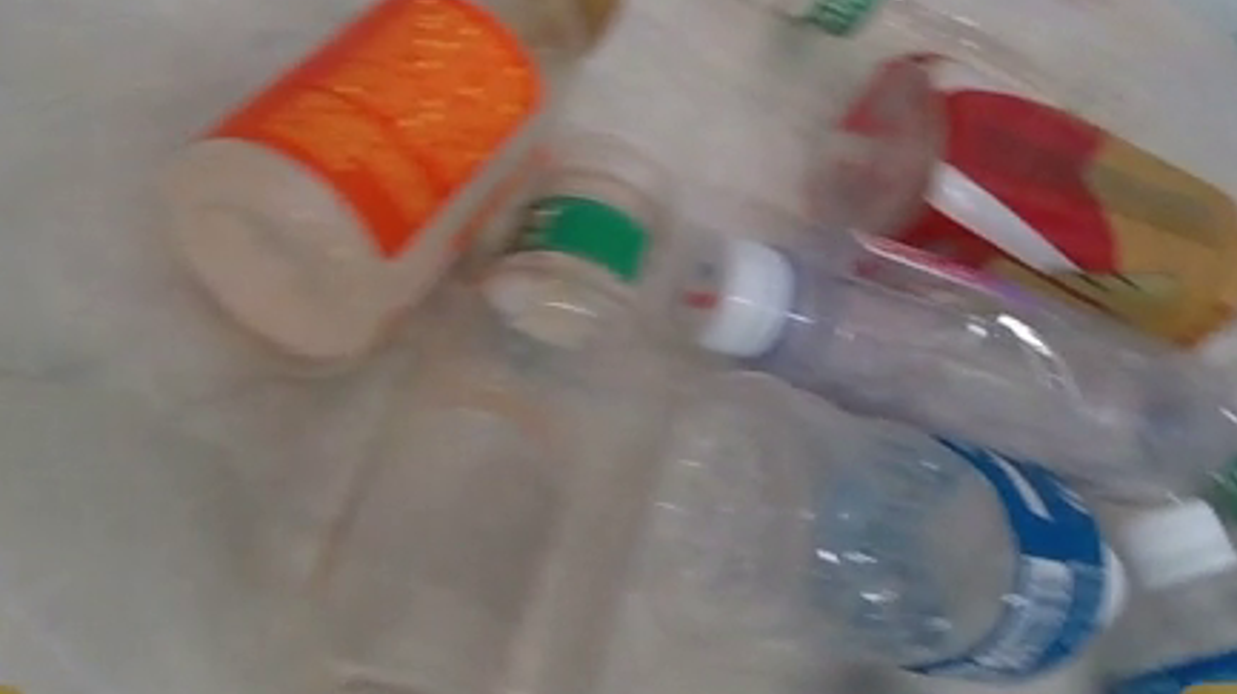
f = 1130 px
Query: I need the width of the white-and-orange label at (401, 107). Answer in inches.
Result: 1.7 inches or so.
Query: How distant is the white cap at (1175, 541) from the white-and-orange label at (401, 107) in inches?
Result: About 10.0 inches apart.
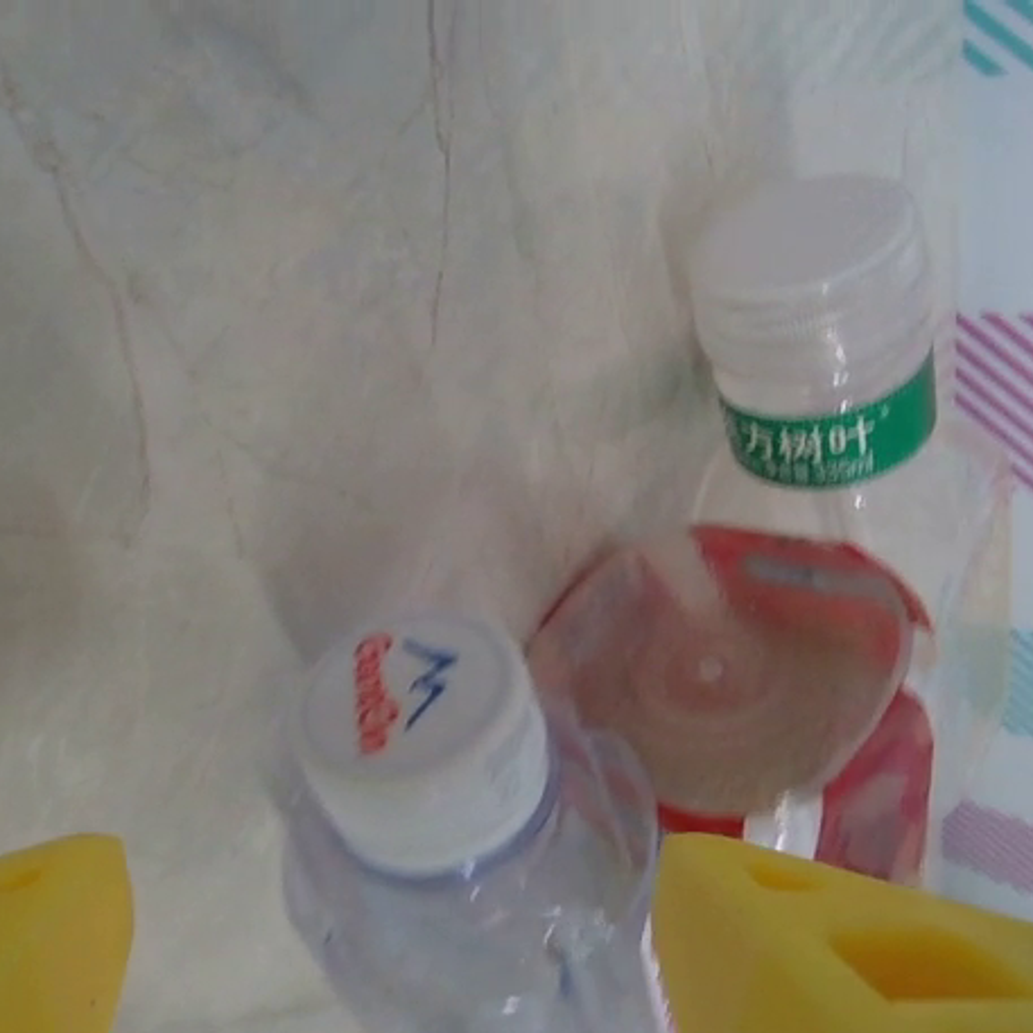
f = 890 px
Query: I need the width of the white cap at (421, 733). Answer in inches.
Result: 1.2 inches or so.
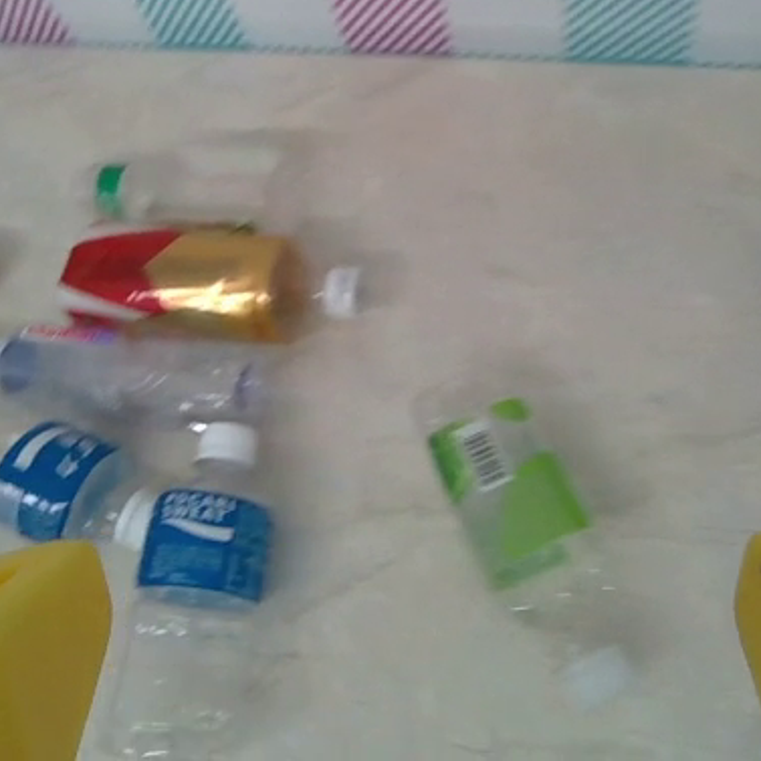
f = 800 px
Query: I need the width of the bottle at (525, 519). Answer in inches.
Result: 2.2 inches or so.
